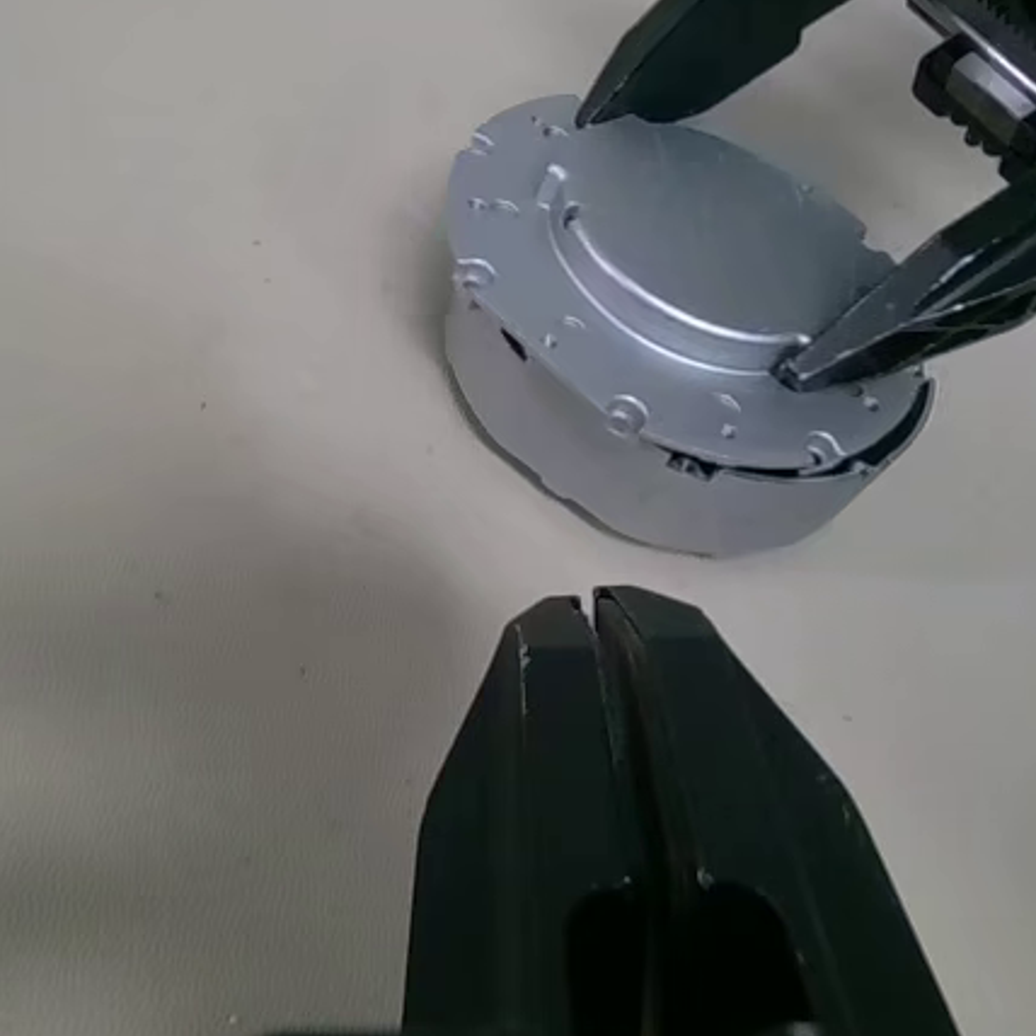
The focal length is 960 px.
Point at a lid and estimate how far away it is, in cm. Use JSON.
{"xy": [681, 267], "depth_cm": 16.5}
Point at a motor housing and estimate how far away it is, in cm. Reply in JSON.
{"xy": [613, 449], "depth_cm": 15.5}
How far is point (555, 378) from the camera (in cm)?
15.3
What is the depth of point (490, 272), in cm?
15.9
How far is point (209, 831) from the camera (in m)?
0.13
